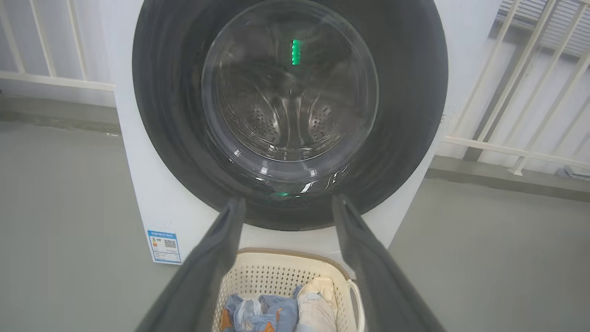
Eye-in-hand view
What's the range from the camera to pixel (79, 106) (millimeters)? 1322
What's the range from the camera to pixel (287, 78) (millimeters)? 413
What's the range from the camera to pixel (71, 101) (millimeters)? 1324
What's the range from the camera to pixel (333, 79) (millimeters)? 406
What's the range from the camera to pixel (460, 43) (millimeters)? 351
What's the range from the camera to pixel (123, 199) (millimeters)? 810
